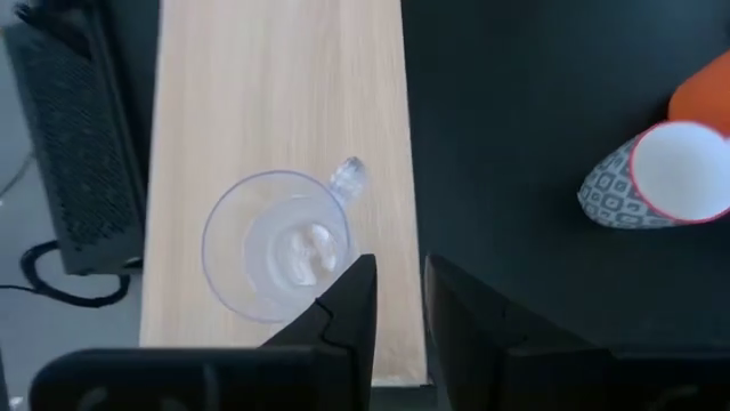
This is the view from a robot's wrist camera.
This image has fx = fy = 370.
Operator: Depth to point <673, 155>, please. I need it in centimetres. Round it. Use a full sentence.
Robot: Point <673, 155> lies at roughly 28cm from the camera.
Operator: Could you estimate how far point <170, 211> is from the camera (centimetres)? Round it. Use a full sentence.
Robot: As far as I can tell, point <170, 211> is 27cm from the camera.
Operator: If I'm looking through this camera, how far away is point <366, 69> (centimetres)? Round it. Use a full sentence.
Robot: From the viewpoint of this photo, point <366, 69> is 28cm away.
